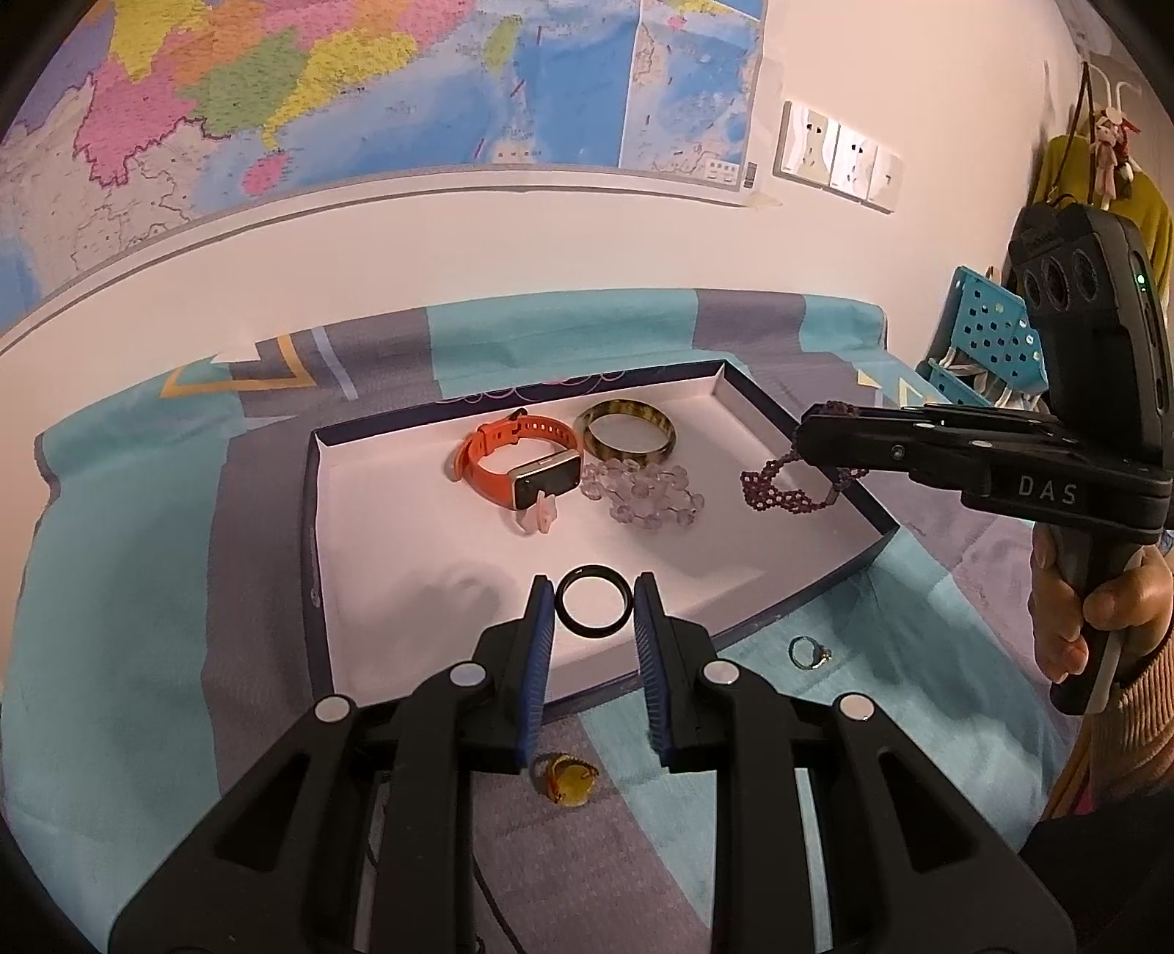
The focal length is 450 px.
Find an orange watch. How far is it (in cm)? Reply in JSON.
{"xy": [556, 472], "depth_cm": 23.7}
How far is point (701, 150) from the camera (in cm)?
32.0
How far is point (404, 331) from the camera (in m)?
0.314
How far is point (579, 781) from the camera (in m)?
0.137
